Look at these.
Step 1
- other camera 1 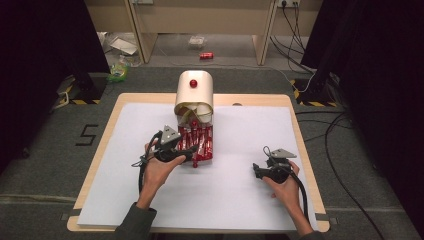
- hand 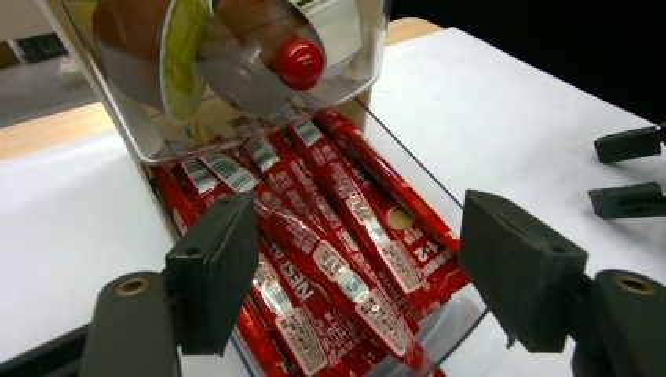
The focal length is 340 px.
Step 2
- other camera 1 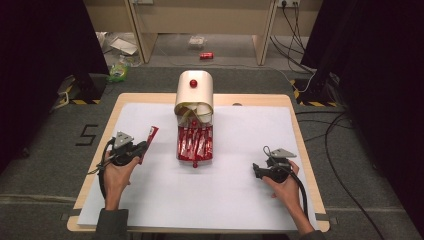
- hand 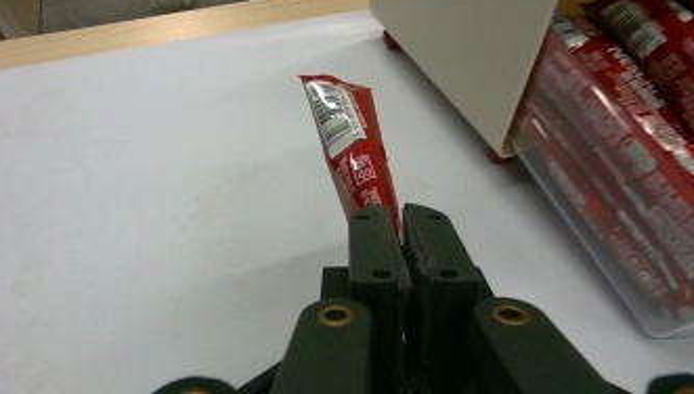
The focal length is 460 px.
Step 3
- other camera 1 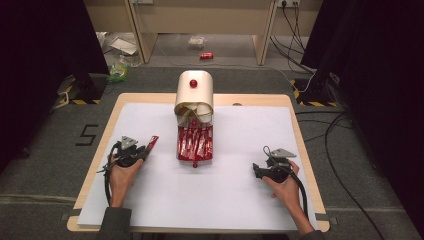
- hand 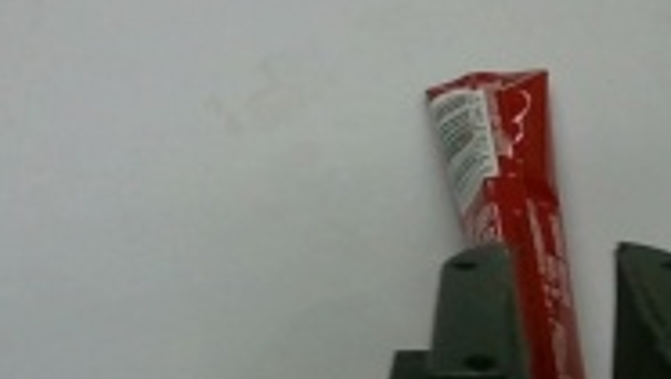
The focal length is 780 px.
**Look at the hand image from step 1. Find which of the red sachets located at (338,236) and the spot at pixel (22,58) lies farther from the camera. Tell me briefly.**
The spot at pixel (22,58), by depth.

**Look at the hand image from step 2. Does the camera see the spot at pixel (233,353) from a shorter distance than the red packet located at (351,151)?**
No.

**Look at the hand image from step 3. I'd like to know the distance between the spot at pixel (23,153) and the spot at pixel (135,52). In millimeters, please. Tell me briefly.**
Estimated: 34mm.

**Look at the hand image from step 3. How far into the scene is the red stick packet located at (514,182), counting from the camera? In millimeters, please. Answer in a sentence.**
It's 136mm away.

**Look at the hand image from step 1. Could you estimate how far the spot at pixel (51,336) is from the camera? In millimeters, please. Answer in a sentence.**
I'd estimate 184mm.

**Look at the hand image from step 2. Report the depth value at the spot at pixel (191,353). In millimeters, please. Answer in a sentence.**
It's about 168mm away.

